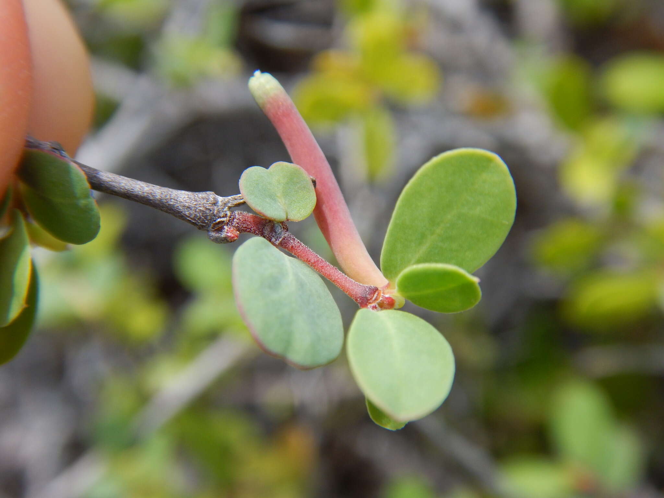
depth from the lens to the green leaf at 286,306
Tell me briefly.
Depth: 2.5 in.
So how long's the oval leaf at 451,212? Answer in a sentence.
I'd put the oval leaf at 451,212 at 0.6 in.
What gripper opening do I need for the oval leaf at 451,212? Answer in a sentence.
It measures about 0.4 in.
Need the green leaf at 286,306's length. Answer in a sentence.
My estimate is 0.5 in.
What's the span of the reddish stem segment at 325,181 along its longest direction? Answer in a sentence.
It measures roughly 1.0 in.
